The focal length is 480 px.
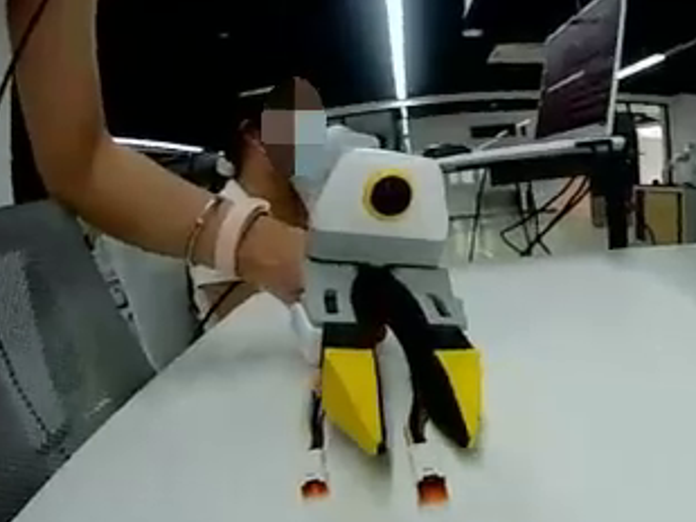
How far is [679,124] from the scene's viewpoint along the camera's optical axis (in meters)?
4.81

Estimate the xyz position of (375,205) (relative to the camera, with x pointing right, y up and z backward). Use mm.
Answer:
(14, 29, -253)

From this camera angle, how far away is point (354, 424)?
17.7 cm

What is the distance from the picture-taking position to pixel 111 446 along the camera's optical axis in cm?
22.8

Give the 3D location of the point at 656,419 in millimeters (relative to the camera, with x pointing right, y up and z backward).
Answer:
(127, -63, -158)

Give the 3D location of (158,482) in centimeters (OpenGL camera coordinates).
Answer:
(-8.9, -9.2, -18.3)

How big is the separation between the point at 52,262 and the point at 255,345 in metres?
0.18

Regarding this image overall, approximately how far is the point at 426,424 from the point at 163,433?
0.15 m

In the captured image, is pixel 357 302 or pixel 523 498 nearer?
pixel 523 498

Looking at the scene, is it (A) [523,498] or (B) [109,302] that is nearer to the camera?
(A) [523,498]

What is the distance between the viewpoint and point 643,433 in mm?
151

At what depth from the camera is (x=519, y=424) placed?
18.3 centimetres

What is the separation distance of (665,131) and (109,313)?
244.09 inches

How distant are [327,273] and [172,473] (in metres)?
0.13

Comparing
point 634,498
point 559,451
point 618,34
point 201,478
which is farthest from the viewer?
point 618,34

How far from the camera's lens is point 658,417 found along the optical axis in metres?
0.16

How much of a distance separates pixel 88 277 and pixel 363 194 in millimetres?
233

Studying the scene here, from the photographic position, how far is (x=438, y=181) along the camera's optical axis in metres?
0.25

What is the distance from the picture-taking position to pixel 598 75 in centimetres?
55.6

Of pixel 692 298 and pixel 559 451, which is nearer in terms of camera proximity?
pixel 559 451

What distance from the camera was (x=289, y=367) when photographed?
0.31m

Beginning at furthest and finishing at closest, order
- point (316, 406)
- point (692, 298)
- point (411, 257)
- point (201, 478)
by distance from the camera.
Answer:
point (692, 298) → point (411, 257) → point (316, 406) → point (201, 478)

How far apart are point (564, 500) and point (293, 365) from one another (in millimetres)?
215
